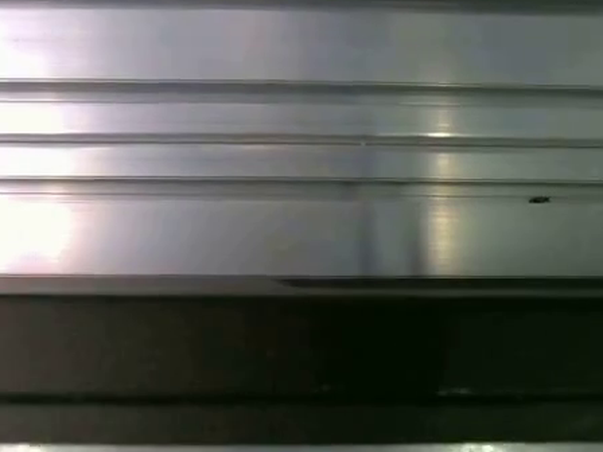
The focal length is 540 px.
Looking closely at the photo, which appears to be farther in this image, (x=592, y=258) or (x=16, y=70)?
(x=592, y=258)

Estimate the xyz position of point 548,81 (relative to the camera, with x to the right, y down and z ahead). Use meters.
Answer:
(0.104, -0.061, 0.235)

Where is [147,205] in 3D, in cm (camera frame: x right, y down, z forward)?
(-6.6, -0.9, 22.4)

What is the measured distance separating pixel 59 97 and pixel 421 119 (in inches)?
5.99

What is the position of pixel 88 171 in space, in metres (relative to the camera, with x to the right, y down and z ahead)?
(-0.090, -0.023, 0.220)

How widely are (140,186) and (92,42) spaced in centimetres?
6.2

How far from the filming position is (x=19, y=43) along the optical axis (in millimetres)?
213

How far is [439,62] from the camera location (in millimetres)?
230

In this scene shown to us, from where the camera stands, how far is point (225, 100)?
22.4cm

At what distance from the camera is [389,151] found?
232 millimetres

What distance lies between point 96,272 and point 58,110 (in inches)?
2.73

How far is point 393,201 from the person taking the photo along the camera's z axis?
23.4 centimetres

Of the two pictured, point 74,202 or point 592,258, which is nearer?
point 74,202

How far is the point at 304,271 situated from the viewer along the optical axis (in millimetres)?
232

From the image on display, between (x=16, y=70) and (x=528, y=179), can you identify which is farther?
(x=528, y=179)

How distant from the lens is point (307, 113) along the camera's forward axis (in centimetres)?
22.8

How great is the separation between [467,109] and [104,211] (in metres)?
0.16

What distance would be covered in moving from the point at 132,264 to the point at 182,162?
0.05 m

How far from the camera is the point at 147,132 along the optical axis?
0.22 metres

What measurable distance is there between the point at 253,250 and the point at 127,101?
0.08 metres

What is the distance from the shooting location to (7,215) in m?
0.22
